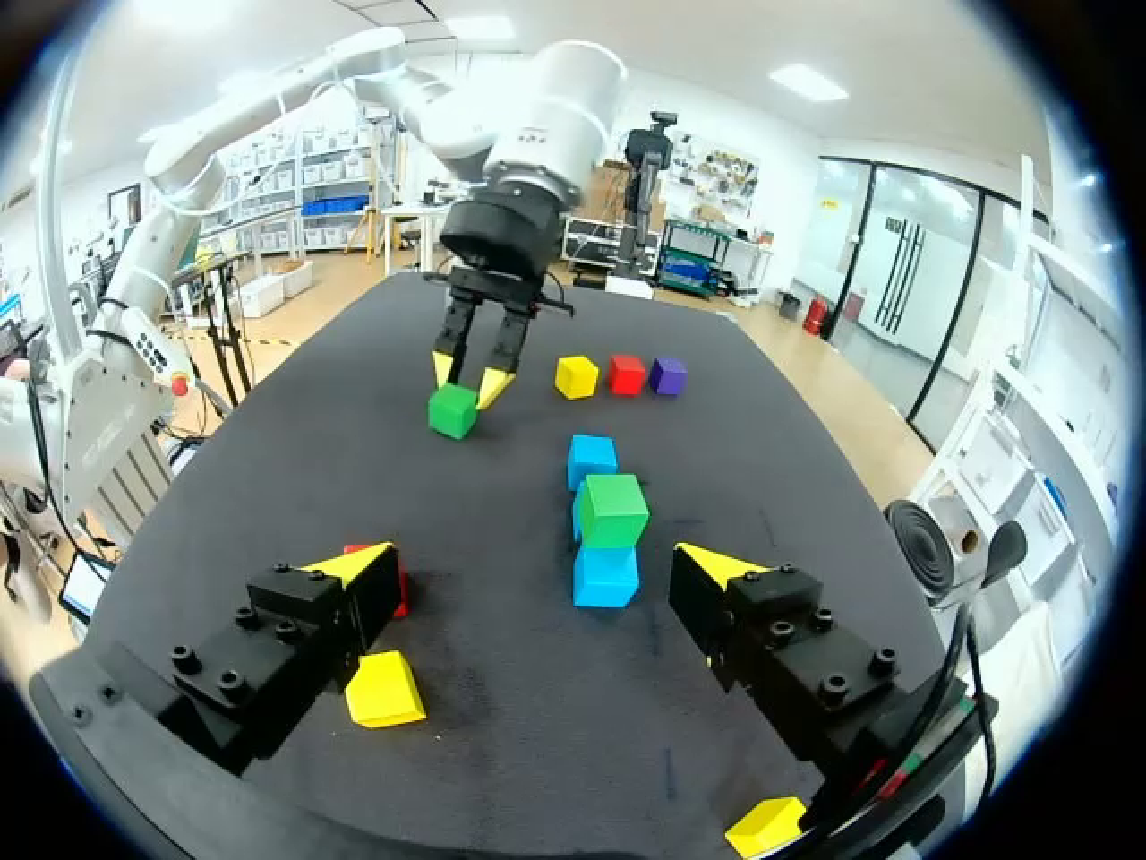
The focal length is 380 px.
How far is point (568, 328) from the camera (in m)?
0.51
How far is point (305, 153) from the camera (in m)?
3.04
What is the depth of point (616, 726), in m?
0.14
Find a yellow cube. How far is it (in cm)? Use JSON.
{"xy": [384, 697], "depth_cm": 11.3}
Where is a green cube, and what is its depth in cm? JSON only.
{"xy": [615, 511], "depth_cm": 18.3}
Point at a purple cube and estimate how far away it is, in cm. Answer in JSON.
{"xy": [670, 375], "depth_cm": 39.2}
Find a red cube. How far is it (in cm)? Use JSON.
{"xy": [627, 371], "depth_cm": 37.8}
